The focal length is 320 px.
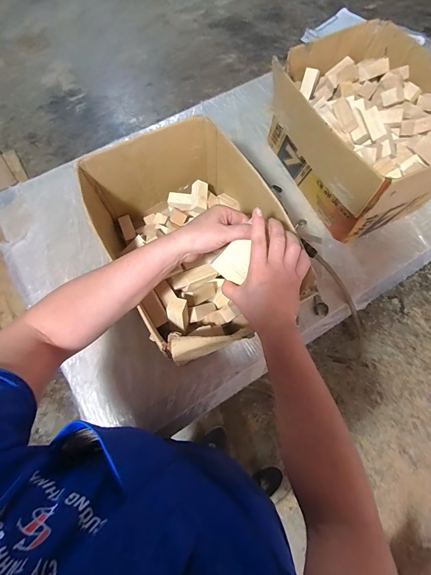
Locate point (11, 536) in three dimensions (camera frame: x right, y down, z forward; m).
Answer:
(-0.126, 0.153, 0.194)

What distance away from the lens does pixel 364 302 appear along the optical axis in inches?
28.04

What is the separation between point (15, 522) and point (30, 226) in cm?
68.5

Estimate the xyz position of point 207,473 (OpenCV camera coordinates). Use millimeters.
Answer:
(-8, 195, 330)

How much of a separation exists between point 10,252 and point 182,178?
42.3 centimetres

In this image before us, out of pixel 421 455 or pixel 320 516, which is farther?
pixel 421 455

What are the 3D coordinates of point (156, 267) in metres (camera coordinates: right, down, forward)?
(-0.077, -0.026, 0.412)

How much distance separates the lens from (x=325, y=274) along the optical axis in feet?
2.28

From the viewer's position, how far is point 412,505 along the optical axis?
1183mm

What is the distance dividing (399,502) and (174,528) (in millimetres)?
1364

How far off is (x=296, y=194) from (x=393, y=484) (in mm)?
1194

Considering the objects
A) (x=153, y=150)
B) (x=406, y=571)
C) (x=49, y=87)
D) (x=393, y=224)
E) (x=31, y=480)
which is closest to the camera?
(x=31, y=480)

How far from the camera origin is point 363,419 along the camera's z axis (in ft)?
4.33

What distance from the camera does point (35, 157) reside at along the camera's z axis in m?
1.83

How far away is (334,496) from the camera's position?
28.5 centimetres

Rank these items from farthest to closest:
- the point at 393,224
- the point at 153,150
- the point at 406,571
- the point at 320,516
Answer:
1. the point at 406,571
2. the point at 393,224
3. the point at 153,150
4. the point at 320,516

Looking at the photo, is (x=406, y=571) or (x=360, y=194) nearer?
(x=360, y=194)

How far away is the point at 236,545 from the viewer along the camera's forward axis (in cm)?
25.0

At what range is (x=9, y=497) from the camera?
214 mm

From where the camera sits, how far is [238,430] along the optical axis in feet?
4.14

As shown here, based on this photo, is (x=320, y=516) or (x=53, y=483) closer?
(x=53, y=483)

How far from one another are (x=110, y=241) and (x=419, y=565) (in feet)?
4.95

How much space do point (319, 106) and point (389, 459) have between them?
1.33 metres
